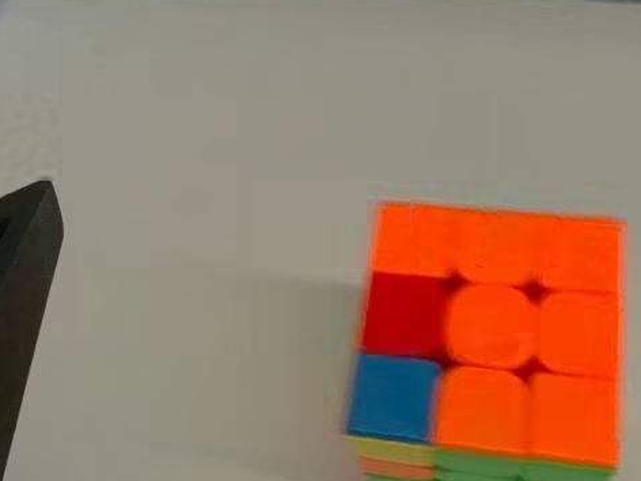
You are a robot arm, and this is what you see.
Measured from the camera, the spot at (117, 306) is 273 millimeters away.
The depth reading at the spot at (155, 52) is 318 millimeters.
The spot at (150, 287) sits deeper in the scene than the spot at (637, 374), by 36 millimeters.
